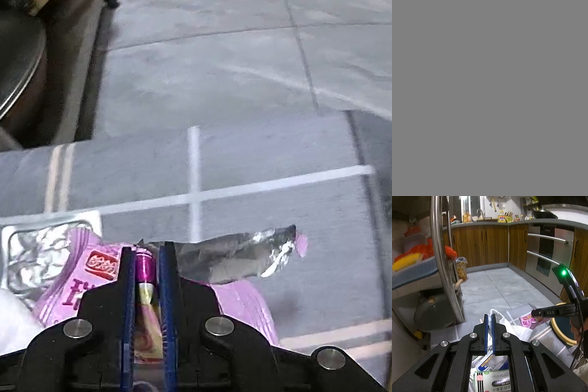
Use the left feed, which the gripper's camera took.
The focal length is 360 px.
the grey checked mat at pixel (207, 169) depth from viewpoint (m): 0.29
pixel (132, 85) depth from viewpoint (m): 0.65
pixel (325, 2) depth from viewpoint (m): 0.67
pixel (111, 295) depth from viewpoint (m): 0.09
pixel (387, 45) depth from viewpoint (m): 0.60
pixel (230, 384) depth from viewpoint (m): 0.07
